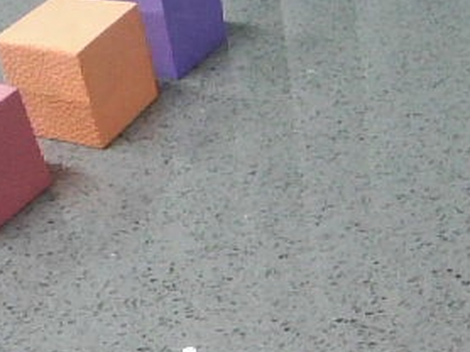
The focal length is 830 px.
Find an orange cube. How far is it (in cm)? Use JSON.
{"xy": [75, 56], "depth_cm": 44.3}
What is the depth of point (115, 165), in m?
0.47
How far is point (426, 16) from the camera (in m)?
0.56
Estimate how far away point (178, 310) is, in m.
0.37
